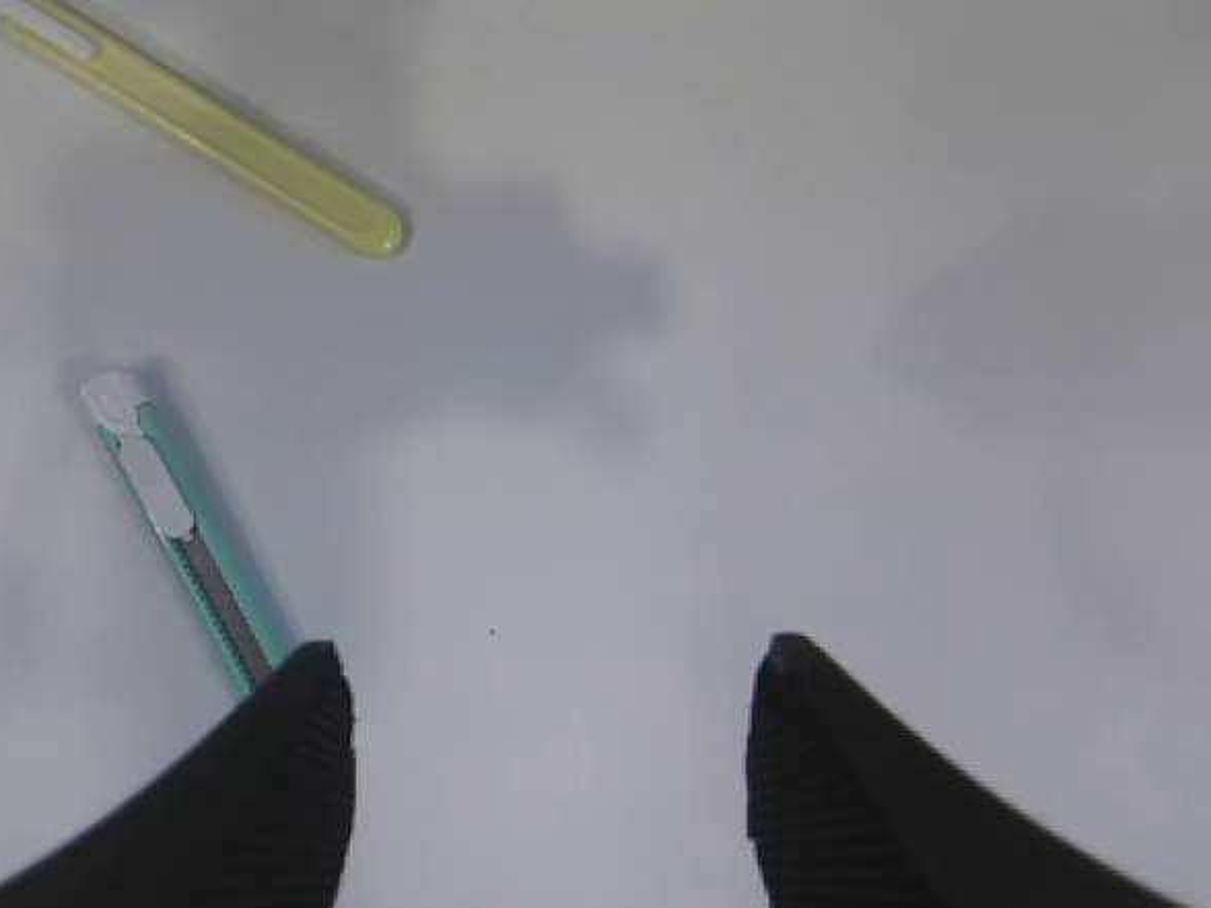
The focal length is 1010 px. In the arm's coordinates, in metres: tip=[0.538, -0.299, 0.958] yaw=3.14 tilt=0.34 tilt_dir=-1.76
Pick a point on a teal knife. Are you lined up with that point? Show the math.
Teal knife: at (182, 544)
Going straight down, the gripper lands at: (495, 490)
Offset right in the picture ≈ -0.083 m
Offset up in the picture ≈ -0.012 m
Picture right, in the arm's axes = (cos(yaw), sin(yaw)) = (cos(3.14), sin(3.14)) = (-1.000, 0.002)
Picture up, in the arm's axes = (-sin(yaw), cos(yaw)) = (-0.002, -1.000)
Move = offset right × picture right + offset up × picture up = -0.083 × (-1.000, 0.002) + (-0.012) × (-0.002, -1.000) = (0.083, 0.012) m
Goal = tip + move = (0.538, -0.299) + (0.083, 0.012) = (0.621, -0.287) m
Length of the move = √(0.083² + 0.012²) = 0.084 m
Lined up (within 0.02 m)? 0.084 ≥ 0.02, so no
